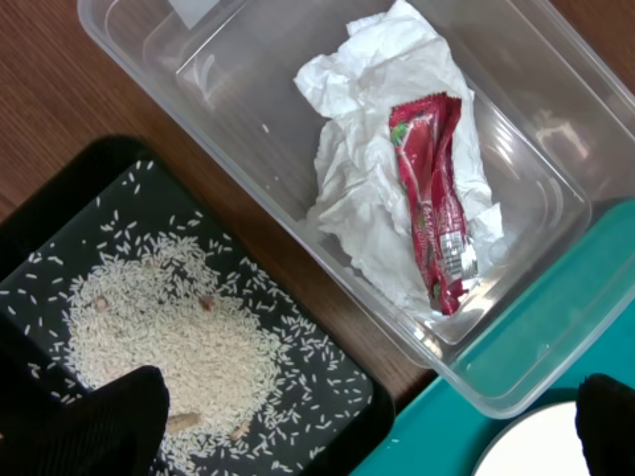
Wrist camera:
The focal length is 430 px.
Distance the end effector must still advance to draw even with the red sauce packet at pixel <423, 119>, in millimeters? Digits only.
208
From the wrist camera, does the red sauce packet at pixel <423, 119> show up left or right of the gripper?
right
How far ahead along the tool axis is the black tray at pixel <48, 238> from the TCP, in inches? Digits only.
7.7
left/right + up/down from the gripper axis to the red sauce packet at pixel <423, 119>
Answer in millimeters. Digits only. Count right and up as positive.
(31, 20)
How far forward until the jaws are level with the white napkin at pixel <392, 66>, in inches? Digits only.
9.4
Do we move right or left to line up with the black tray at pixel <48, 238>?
left
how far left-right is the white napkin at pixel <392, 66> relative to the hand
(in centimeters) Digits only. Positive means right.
1.2
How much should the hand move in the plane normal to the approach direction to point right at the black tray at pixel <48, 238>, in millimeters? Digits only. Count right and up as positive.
(-229, -58)
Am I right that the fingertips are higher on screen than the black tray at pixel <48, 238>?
no
